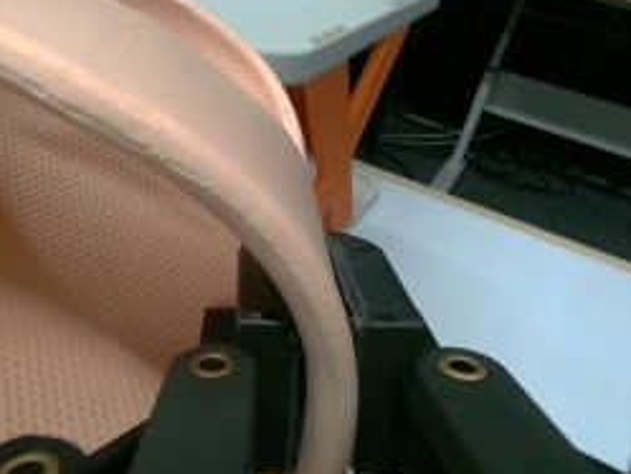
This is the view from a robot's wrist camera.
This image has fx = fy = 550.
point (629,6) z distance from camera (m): 1.4
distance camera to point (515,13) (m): 1.8
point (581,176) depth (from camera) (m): 2.3
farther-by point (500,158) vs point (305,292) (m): 2.2
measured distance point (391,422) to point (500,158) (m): 2.4
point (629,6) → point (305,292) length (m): 1.6
